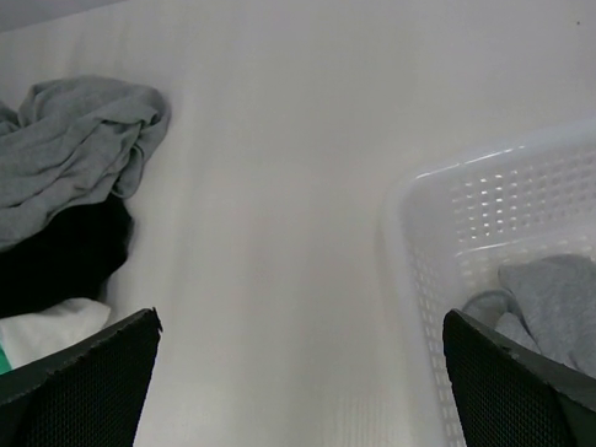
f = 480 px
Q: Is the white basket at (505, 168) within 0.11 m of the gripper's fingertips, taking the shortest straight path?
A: no
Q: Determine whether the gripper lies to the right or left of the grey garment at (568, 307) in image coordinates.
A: left
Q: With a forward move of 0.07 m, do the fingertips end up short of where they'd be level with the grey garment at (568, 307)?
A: yes
